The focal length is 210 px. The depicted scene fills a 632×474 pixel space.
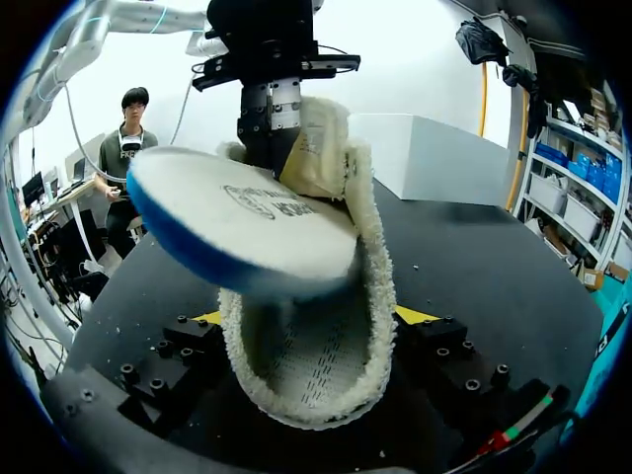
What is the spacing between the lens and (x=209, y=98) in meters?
1.10

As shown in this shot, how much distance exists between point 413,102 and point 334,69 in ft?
4.86

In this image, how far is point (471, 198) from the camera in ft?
1.10

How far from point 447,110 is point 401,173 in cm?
149.3

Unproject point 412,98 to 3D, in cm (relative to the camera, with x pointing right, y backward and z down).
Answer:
(67.4, -114.2, -97.6)

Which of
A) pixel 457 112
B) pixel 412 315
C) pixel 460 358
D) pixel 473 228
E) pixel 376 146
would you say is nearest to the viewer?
pixel 460 358

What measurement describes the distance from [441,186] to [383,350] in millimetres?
338

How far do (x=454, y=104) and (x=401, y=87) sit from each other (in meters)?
0.49

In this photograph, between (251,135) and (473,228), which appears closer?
(251,135)

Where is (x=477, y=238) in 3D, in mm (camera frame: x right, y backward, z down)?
(218, -224, 5)

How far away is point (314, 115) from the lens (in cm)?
12.0

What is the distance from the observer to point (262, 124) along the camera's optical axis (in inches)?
4.80

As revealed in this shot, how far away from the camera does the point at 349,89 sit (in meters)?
1.15

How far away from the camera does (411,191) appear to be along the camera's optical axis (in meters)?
0.32

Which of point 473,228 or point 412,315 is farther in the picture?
point 473,228

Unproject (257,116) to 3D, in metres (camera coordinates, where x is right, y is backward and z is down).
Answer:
(-0.042, -0.122, -0.081)

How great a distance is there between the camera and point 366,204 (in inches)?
4.04

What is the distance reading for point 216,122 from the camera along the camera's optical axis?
1.22 metres

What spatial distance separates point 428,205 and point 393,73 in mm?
1340

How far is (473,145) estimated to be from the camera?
27.4cm

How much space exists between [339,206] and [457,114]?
1.79 m

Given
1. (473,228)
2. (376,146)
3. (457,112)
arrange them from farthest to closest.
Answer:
(457,112)
(376,146)
(473,228)
